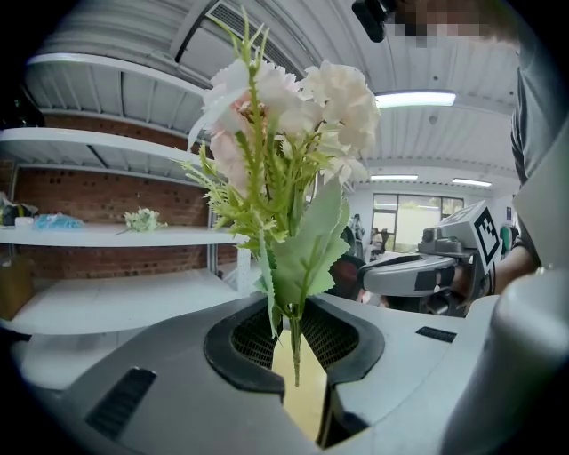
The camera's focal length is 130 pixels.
* **farther from camera (point (243,289) vs point (387,203)):** point (387,203)
* **farther one between point (184,139) and point (412,208):** point (412,208)
* **Euclidean distance point (212,251) to point (387,203) (inches):** 215.3
